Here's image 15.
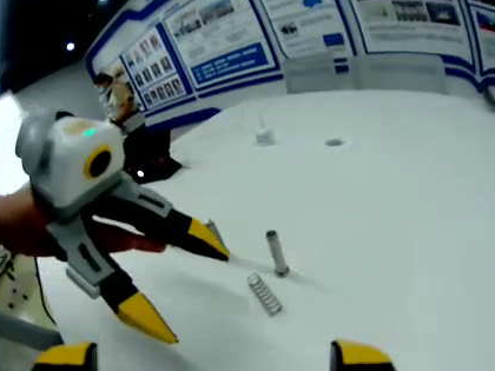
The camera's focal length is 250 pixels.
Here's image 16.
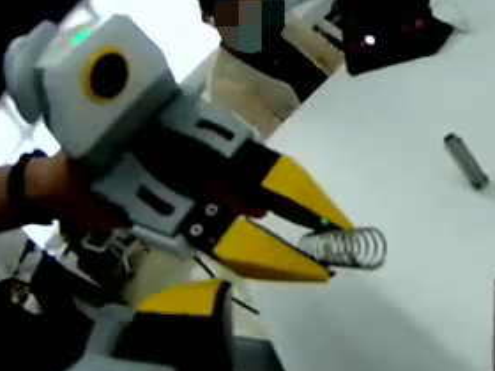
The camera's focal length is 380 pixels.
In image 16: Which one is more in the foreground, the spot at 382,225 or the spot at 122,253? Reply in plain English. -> The spot at 382,225 is nearer.
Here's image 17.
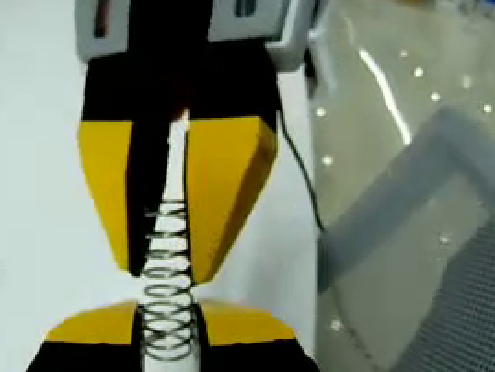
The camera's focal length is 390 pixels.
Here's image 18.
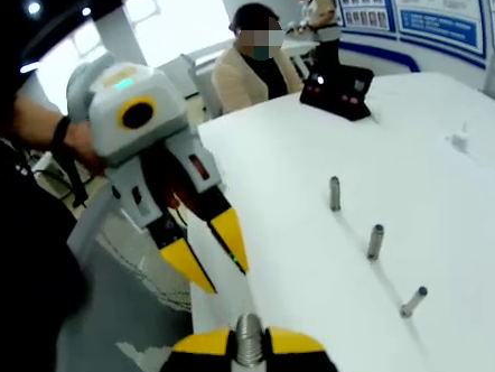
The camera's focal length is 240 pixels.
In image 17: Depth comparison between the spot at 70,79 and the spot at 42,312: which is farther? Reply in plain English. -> I'd go with the spot at 70,79.
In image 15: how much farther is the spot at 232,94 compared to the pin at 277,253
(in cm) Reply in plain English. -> Depth difference is 239.8 cm.
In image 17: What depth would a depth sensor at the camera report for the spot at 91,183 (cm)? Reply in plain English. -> The spot at 91,183 sits about 11.1 cm away.
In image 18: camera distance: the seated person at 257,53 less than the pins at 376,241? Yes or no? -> no
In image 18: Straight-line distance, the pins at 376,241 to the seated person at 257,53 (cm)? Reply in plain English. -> Around 90.4 cm, point to point.
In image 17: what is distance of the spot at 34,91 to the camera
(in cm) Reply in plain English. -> Close to 46.7 cm.
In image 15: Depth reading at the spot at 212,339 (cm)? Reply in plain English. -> It's about 20.3 cm away.
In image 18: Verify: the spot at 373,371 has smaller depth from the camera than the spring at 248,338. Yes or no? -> no
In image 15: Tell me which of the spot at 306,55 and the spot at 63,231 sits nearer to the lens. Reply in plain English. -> The spot at 63,231, by the look of it.
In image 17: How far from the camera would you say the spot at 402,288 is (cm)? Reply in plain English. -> Approximately 26.9 cm.
